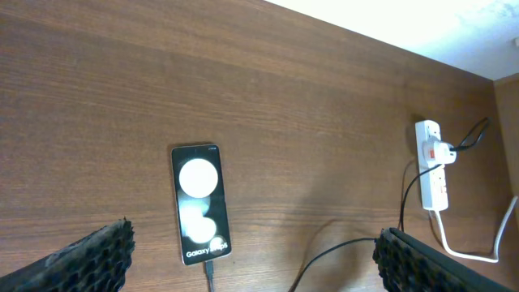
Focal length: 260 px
Of the phone at (204, 232) and the socket at (433, 182), is the socket at (433, 182) the one that isn't nearer the camera? yes
If the two objects were actually the same size, which would look smaller in the image, the phone at (204, 232) or the socket at (433, 182)? the socket
Reading the picture like a line of English text, which of the socket at (433, 182) or the phone at (204, 232) would you reach last? the socket
If the screen darkens row by row starting at the bottom, which of the phone at (204, 232) or the socket at (433, 182) goes dark first? the phone
Scanning the photo from the right edge inward, does the socket at (433, 182) show up earlier than the phone at (204, 232)? yes
If rows were numbered upward starting from the bottom edge, which of the phone at (204, 232) or the socket at (433, 182) would be in a higher-numbered row? the socket
